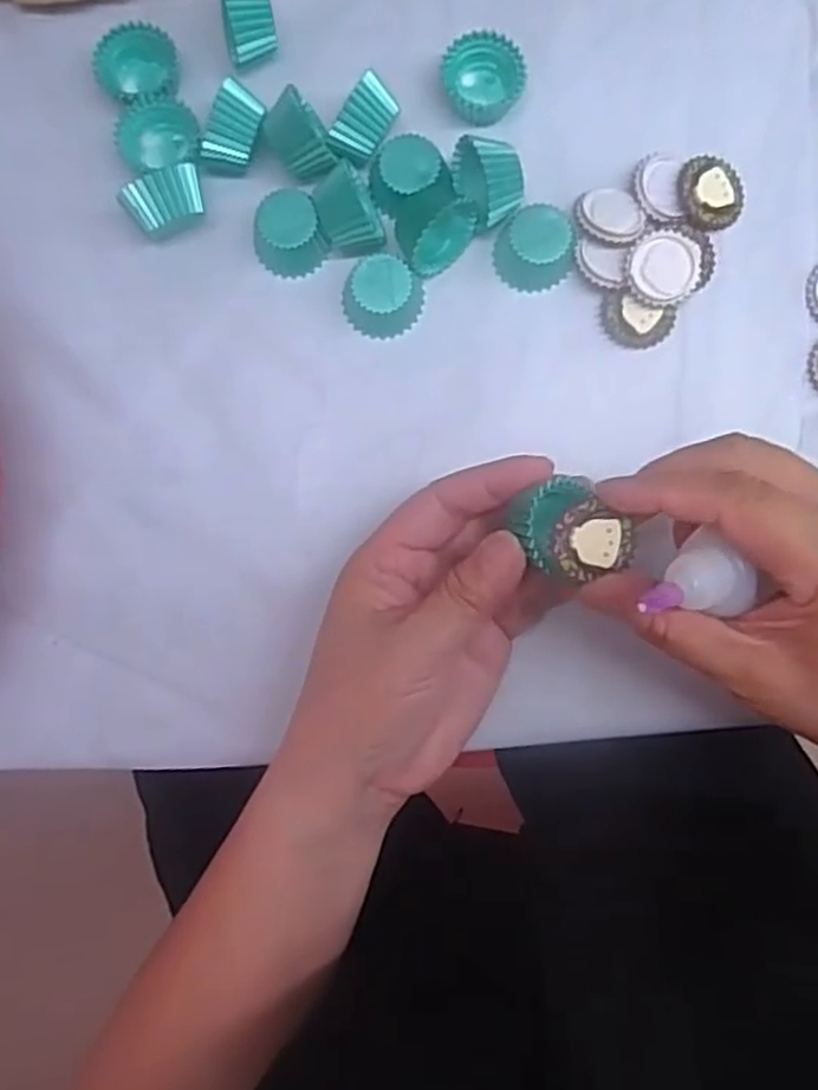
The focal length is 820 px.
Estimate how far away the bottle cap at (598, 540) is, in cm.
25.9
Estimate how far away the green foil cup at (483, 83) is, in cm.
33.0
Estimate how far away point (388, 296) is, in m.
0.316
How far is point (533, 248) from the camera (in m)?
0.315
